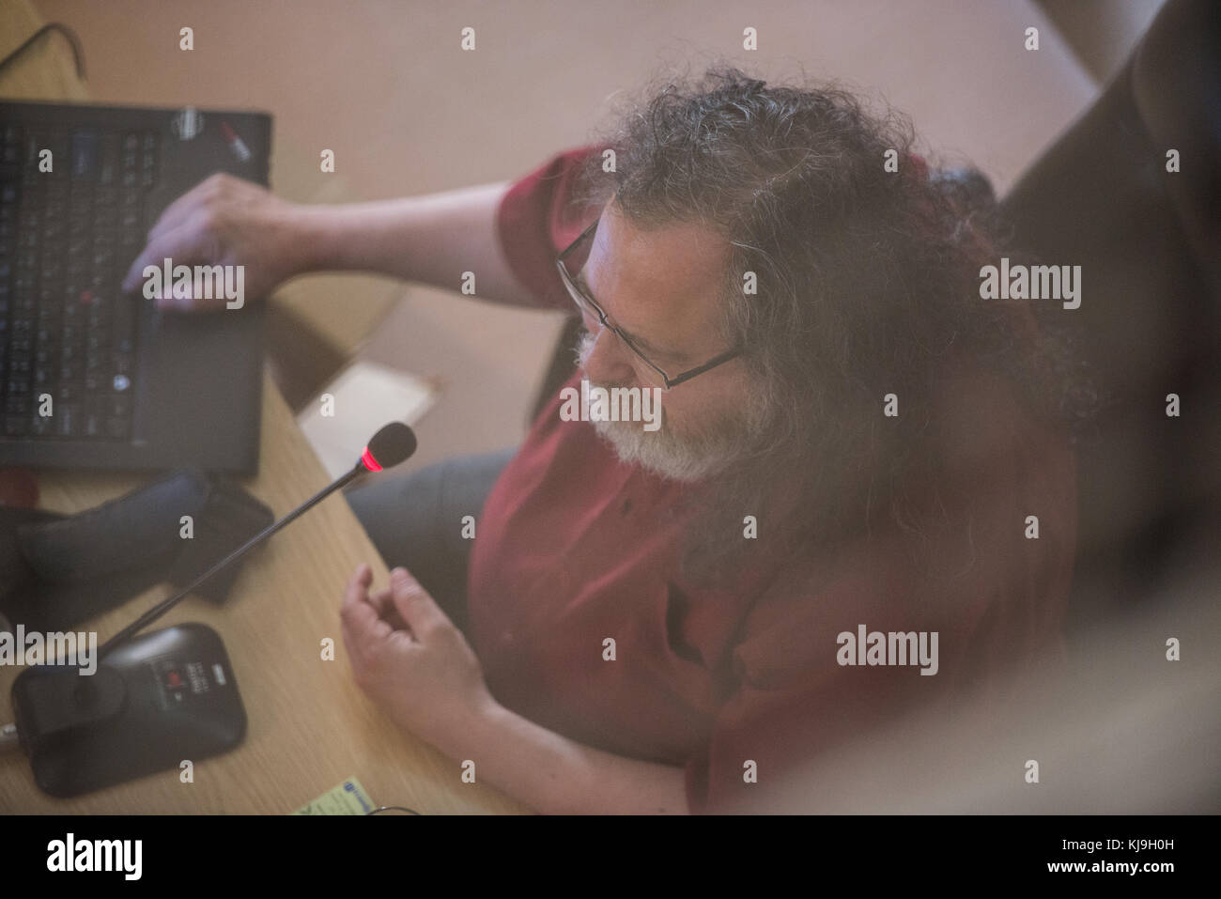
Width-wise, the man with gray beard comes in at 57 cm.
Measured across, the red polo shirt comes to 58 cm.
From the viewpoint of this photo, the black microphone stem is 97 cm away.
